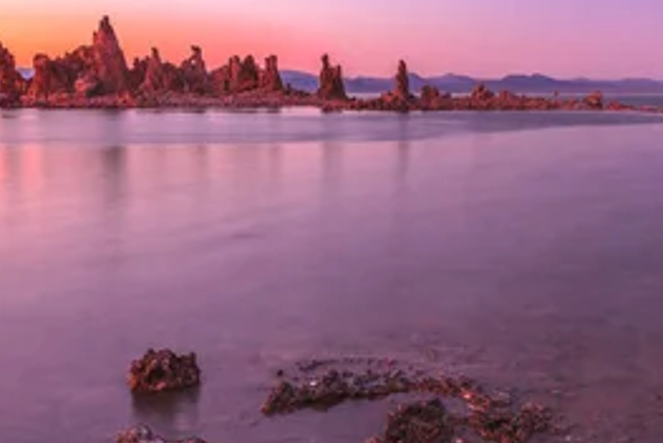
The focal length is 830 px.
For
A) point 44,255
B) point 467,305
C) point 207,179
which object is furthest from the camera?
point 207,179

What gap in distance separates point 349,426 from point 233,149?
36.2 m

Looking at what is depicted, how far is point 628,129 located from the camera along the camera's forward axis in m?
60.5

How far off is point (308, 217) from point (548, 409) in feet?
43.4

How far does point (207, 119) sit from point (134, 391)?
7281 centimetres

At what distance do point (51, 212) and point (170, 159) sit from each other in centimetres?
1589

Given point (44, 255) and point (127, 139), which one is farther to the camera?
point (127, 139)

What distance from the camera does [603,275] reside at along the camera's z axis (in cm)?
1247

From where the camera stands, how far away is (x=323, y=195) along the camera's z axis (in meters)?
24.5

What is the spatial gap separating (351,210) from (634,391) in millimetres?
14071

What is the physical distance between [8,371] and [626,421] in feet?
20.4

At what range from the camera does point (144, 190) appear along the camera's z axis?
2614 cm

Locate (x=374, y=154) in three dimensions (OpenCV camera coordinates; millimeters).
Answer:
(2117, -3105, 39234)

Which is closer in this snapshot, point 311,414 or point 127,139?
point 311,414

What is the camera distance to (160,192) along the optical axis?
2547 cm

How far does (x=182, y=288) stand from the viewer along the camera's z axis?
503 inches

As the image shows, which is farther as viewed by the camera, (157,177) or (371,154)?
(371,154)

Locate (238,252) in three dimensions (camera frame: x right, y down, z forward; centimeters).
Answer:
(-161, 59, 1558)

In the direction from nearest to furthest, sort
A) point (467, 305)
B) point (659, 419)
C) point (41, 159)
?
1. point (659, 419)
2. point (467, 305)
3. point (41, 159)

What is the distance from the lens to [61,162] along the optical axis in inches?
1422

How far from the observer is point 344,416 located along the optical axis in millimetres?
7352

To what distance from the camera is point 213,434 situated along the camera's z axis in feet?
23.6

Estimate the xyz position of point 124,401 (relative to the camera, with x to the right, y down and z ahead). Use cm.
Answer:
(-185, 167, 807)
